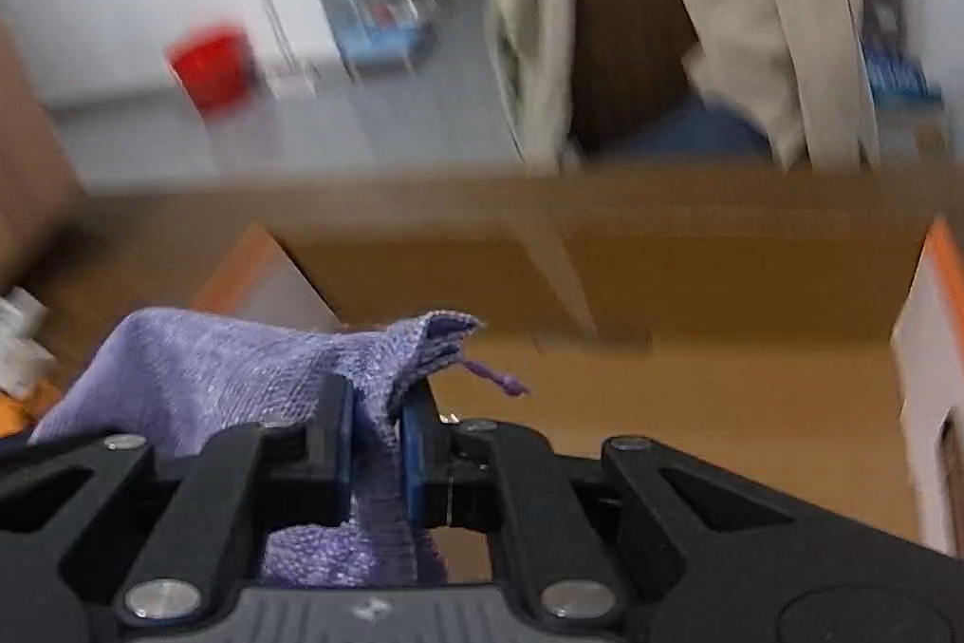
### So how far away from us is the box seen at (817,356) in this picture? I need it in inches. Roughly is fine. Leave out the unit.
11

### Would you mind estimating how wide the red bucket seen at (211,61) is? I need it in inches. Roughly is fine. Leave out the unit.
12

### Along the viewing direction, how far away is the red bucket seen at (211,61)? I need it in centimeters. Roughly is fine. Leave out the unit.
278

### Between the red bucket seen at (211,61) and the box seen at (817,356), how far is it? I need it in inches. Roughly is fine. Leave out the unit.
108

